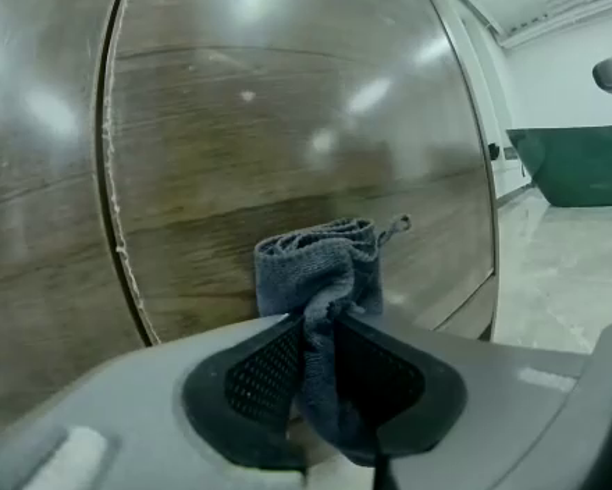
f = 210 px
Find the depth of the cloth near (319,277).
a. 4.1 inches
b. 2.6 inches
a
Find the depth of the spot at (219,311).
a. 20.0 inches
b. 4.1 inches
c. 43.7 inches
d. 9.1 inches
b
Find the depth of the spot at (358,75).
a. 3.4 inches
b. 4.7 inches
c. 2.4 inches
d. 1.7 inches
b
